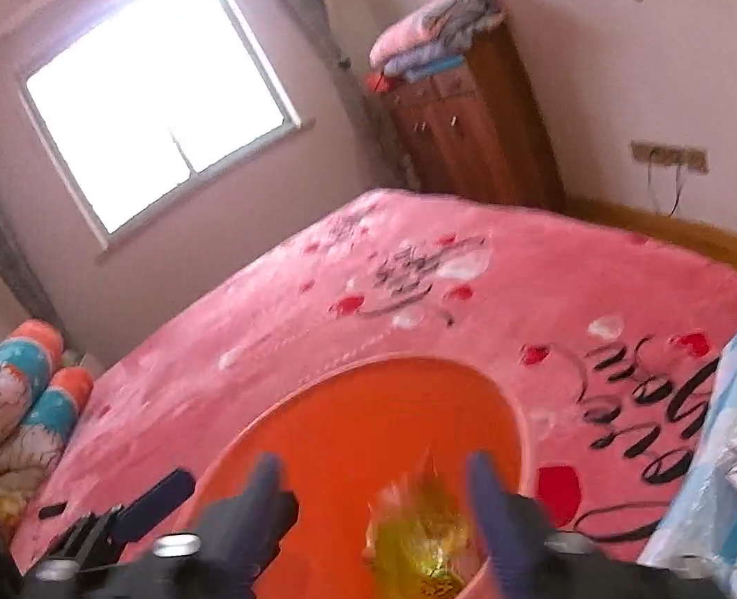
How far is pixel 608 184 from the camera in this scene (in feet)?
5.216

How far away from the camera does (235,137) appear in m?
2.432

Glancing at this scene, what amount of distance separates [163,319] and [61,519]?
1.802 meters

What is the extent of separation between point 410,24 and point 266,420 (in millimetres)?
1731

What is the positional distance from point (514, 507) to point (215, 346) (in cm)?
110.4

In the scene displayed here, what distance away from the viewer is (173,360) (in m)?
1.182

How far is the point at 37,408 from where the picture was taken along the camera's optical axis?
1.087 metres

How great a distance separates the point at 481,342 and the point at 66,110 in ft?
8.890

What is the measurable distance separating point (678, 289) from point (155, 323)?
101.70 inches

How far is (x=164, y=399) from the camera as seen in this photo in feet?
3.182

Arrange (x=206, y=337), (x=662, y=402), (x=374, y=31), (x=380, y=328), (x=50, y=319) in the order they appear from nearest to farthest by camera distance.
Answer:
(x=662, y=402), (x=380, y=328), (x=206, y=337), (x=50, y=319), (x=374, y=31)

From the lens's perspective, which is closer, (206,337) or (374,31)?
(206,337)

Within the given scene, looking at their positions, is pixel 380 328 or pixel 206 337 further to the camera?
pixel 206 337

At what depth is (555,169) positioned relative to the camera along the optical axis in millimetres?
1825

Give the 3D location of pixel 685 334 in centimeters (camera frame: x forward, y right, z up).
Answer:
(42.9, 39.4, -3.0)

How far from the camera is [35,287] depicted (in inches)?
78.46

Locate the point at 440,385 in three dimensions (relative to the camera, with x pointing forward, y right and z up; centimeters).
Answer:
(25.2, 4.3, -5.2)

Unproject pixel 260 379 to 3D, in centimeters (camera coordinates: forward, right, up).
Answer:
(81.2, -21.2, -15.3)

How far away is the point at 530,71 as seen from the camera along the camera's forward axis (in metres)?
1.601

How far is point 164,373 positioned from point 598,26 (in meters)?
1.838

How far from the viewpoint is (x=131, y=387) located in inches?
46.83

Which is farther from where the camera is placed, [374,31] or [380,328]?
[374,31]

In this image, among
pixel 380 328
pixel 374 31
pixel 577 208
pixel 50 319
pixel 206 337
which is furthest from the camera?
pixel 374 31
